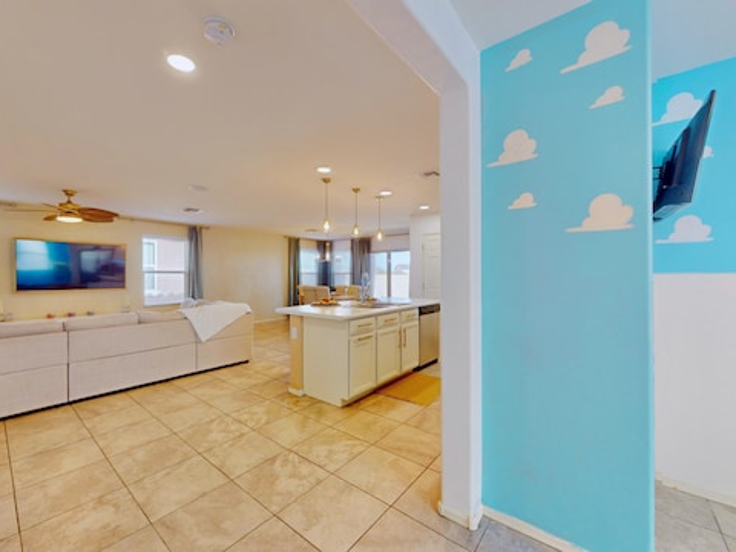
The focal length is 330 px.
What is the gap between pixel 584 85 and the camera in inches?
57.9

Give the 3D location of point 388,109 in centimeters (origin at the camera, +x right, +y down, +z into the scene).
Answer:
(12, -113, 223)

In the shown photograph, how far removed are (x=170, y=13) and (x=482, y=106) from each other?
149cm

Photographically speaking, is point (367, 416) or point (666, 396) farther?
point (367, 416)

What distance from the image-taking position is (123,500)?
1685mm

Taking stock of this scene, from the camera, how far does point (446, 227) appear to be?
5.42ft

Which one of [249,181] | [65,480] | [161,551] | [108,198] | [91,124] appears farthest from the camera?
[108,198]

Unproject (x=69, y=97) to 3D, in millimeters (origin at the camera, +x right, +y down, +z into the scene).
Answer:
(-1885, -1123, 1929)

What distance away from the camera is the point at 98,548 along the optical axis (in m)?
1.39

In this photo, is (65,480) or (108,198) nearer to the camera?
(65,480)

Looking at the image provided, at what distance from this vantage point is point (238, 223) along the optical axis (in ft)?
22.1

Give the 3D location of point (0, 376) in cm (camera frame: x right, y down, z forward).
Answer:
(-307, 84, 252)

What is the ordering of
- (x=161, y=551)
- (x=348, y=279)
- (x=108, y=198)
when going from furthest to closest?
1. (x=348, y=279)
2. (x=108, y=198)
3. (x=161, y=551)

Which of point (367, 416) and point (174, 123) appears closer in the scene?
point (174, 123)

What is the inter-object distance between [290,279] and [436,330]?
5339mm

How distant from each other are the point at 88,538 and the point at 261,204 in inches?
168

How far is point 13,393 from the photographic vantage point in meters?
2.57

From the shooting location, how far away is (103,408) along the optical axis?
2.83 metres

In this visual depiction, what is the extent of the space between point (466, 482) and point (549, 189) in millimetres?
1435

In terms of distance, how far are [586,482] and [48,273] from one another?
23.5 feet

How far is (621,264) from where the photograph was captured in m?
1.40

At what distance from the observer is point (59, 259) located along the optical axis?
16.8 feet

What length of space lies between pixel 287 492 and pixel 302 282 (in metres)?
7.71
